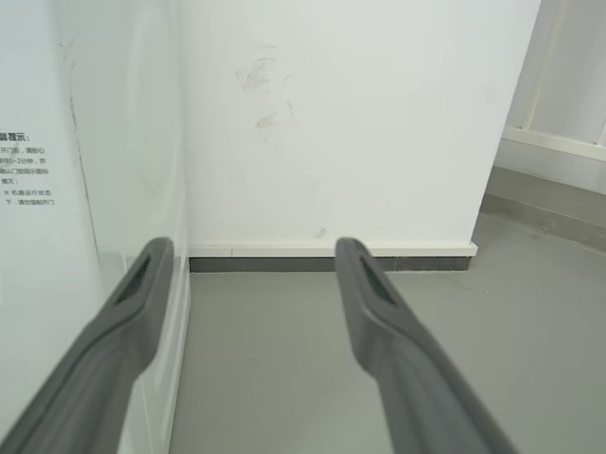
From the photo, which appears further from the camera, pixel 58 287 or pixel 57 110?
pixel 58 287

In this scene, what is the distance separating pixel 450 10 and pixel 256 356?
0.745 meters

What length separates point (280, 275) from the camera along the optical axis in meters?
1.021

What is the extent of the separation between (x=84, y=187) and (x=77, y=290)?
80 millimetres

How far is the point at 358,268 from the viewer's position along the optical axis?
0.104 m

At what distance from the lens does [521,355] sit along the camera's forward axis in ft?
2.798

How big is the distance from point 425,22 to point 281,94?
29.7 cm

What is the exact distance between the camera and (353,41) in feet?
2.621

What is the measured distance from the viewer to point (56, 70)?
0.686ft

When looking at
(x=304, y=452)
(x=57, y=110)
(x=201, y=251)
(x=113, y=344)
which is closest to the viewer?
(x=113, y=344)

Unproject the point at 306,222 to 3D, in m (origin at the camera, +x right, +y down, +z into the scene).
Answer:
(0.006, -0.010, 0.969)

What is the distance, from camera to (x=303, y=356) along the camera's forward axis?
80.2cm

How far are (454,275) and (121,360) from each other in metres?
1.094

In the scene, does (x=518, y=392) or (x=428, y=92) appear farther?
(x=428, y=92)

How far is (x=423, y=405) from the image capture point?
7.3cm

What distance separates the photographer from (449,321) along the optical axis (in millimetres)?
925

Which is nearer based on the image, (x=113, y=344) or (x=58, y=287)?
(x=113, y=344)

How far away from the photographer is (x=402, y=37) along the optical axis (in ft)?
2.653

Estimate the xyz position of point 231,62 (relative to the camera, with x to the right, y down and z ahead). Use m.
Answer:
(-0.137, -0.318, 0.782)

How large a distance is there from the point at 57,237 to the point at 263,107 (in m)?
0.635

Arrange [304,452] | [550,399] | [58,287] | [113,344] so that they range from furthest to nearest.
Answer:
[550,399], [304,452], [58,287], [113,344]

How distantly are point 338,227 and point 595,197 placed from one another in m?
0.997

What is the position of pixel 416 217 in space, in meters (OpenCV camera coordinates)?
(0.260, -0.022, 1.004)
